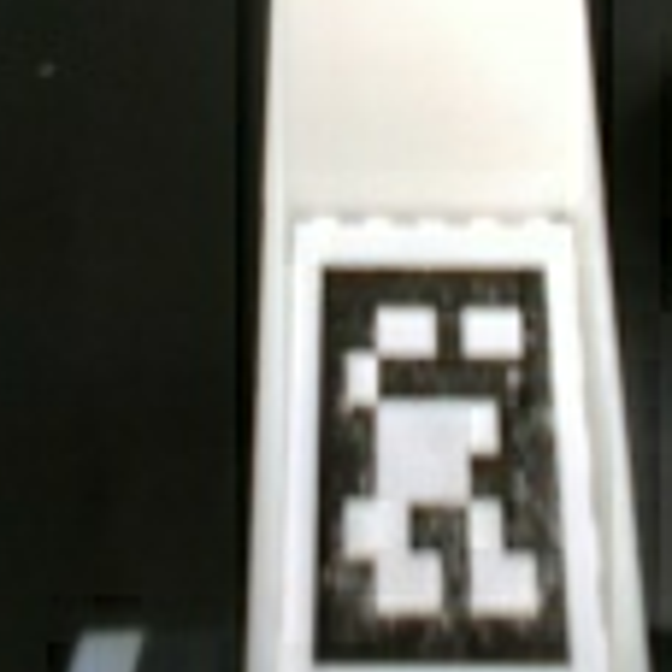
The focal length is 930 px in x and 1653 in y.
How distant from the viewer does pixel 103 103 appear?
6.91 inches

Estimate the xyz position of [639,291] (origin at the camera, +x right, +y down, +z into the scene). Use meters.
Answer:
(0.054, -0.004, 0.164)

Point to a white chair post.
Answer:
[439, 327]

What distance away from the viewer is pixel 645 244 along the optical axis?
16.6cm

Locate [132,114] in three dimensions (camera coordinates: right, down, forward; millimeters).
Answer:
(-38, -23, 175)

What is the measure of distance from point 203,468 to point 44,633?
1.11 inches

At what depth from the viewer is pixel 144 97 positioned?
176mm

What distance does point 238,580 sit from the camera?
0.154 metres

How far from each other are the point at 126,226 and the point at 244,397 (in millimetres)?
29

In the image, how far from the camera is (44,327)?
0.165m

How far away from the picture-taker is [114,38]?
0.587 ft

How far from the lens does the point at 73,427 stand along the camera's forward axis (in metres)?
0.161

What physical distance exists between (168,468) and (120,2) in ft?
0.181

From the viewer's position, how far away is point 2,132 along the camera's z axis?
6.87 inches

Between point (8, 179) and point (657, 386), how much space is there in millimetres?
117
